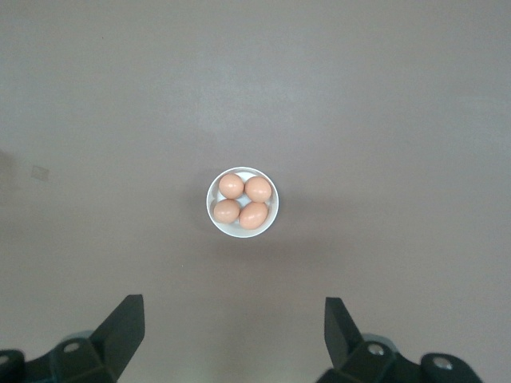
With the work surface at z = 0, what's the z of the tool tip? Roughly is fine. The tips are 0.39 m up.
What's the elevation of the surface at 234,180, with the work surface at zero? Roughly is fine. It's 0.05 m up.
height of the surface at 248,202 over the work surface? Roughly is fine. It's 0.02 m up.
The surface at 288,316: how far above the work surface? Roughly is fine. It's 0.00 m up.
